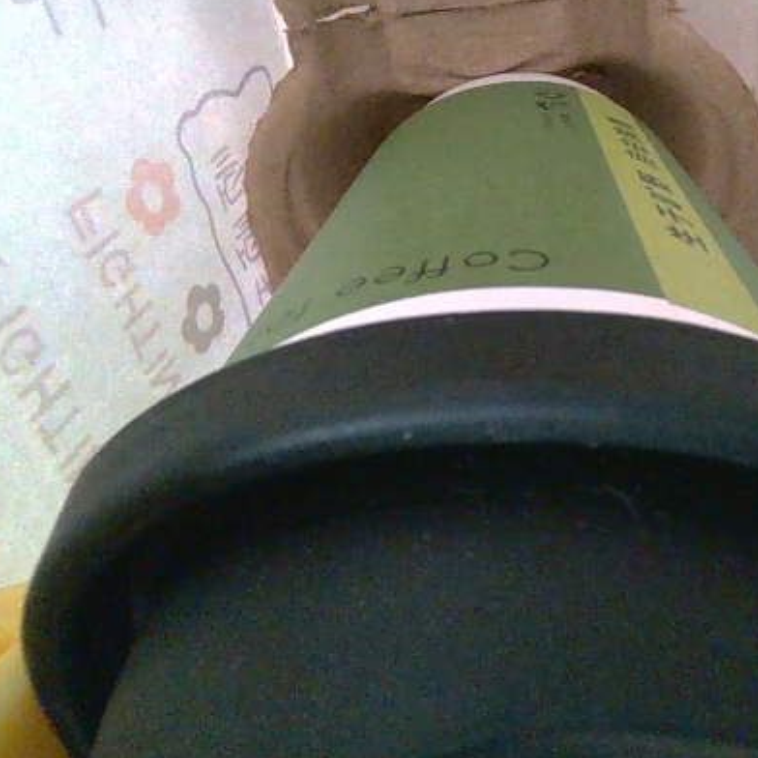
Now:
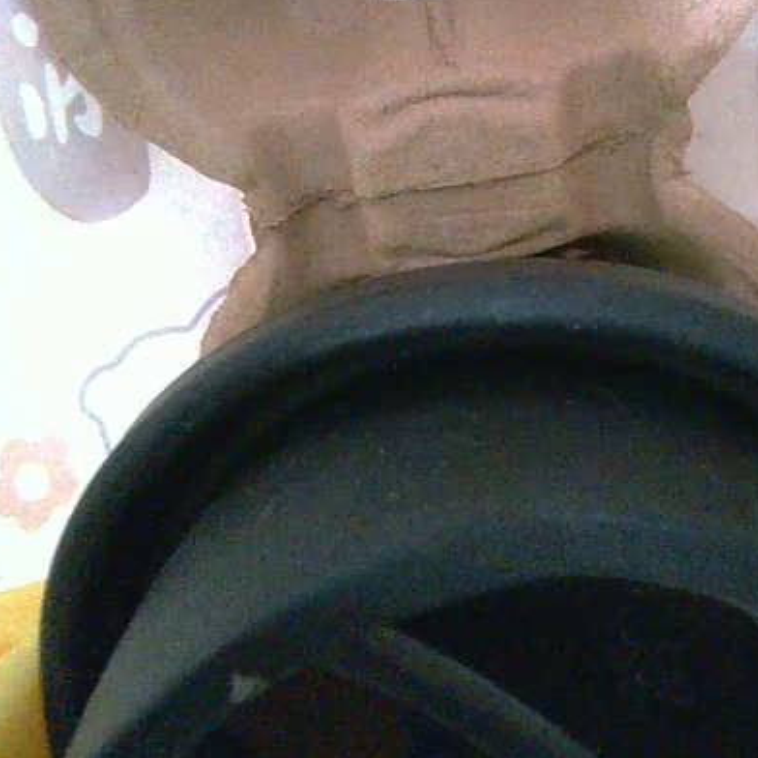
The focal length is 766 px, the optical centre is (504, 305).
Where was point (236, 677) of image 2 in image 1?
on the gripper
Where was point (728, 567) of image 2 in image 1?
on the gripper
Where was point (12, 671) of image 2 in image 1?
on the gripper
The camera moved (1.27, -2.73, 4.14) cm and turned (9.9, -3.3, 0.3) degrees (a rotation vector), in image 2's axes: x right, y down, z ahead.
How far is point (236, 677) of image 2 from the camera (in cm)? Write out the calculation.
Match in image 1: it moves with the camera, so can't triangulate
Estimated depth ≈ 5.0 cm
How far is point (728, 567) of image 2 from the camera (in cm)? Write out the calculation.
Match in image 1: it moves with the camera, so can't triangulate
Estimated depth ≈ 5.2 cm
